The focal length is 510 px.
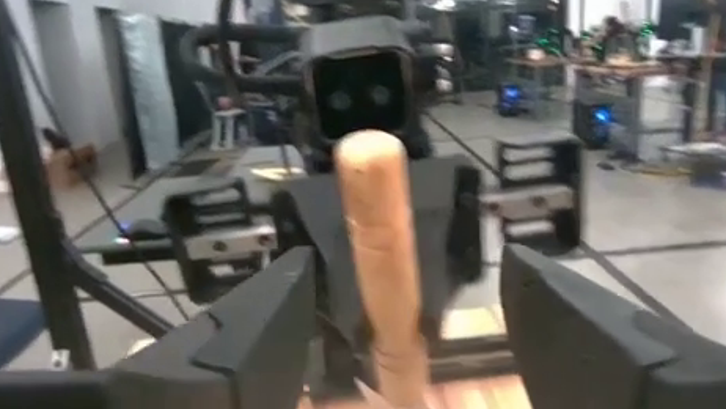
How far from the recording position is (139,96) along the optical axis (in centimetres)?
516.1

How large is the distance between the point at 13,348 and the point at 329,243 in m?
1.70

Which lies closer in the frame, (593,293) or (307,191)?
(593,293)

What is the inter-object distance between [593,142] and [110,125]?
534.4cm

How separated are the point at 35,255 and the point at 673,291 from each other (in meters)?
2.78

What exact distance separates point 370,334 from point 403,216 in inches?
1.64

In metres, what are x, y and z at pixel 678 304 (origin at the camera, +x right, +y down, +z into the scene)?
(1.515, 0.477, 2.453)

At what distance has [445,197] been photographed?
0.645 feet

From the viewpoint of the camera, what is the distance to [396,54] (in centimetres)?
21.4

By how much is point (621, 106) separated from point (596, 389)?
572.1 centimetres

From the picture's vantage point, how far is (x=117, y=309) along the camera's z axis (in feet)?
2.20

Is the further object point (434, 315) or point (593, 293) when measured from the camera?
point (434, 315)

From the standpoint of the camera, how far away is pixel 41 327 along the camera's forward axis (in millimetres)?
1590

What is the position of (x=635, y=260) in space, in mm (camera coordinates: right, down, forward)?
(1566, 317, 2923)

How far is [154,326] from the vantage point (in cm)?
68.1

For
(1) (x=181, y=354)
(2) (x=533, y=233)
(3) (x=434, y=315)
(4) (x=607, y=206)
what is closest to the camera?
(1) (x=181, y=354)

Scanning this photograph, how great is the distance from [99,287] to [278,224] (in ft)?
1.82

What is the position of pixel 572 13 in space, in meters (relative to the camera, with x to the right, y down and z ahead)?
(2.485, -2.262, 5.885)

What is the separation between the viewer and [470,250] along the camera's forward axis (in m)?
0.21

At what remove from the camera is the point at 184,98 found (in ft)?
18.01

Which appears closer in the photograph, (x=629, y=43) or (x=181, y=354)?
(x=181, y=354)

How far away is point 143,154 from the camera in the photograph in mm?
5342

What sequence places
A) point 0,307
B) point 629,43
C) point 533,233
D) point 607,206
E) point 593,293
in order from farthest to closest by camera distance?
point 629,43 > point 607,206 > point 0,307 > point 533,233 > point 593,293
